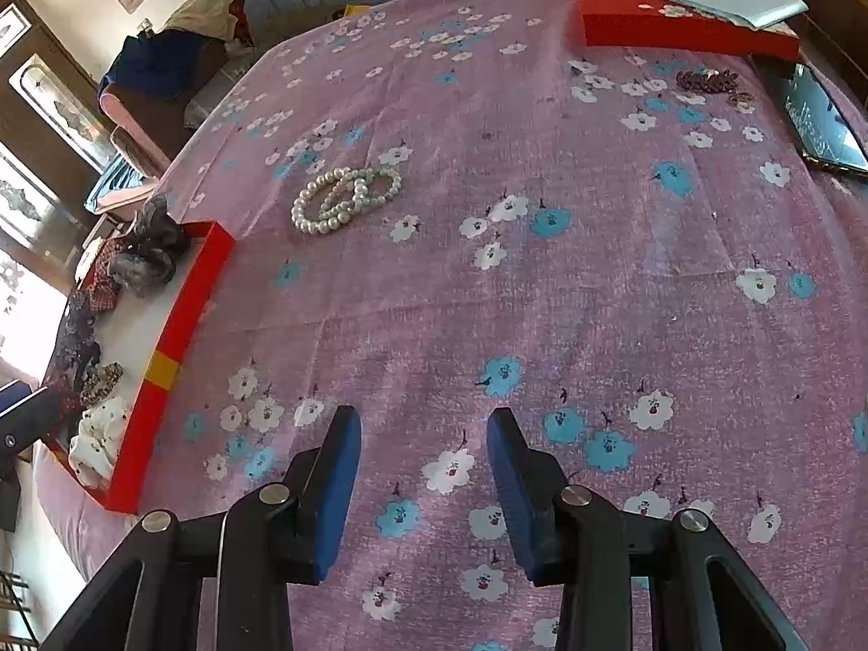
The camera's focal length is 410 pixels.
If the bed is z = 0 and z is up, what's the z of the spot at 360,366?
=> Around 0.000 m
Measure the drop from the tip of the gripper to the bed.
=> Around 0.063 m
